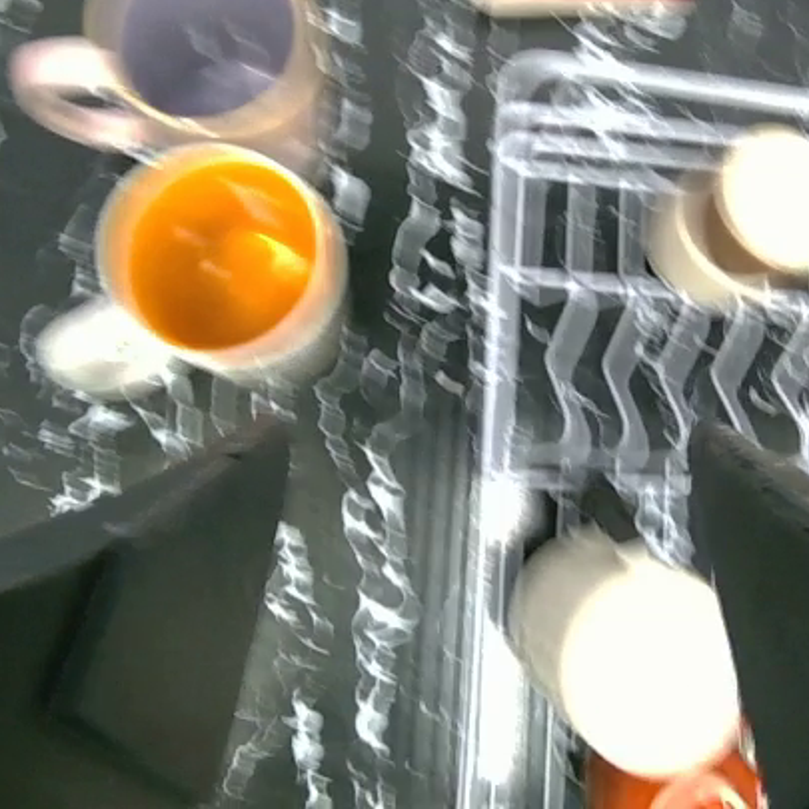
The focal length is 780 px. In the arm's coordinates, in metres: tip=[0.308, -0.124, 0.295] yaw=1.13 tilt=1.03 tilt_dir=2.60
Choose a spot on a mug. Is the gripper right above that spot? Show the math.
Mug: pixel (222, 254)
Spot straight below the gripper: (403, 450)
Gap right in the picture: about -0.098 m
Gap up in the picture: about 0.097 m
Picture right, in the arm's axes = (cos(yaw), sin(yaw)) = (cos(1.13), sin(1.13)) = (0.427, 0.904)
Picture up, in the arm's axes = (-sin(yaw), cos(yaw)) = (-0.904, 0.427)
Move = gap right * picture right + gap up * picture up = -0.098 * (0.427, 0.904) + 0.097 * (-0.904, 0.427) = (-0.130, -0.047) m
Goal = tip + move = (0.308, -0.124) + (-0.130, -0.047) = (0.178, -0.171) m
Length of the move = sqrt((-0.130)^2 + (-0.047)^2) = 0.138 m
Lined up (within 0.02 m)? 0.138 >= 0.02, so no
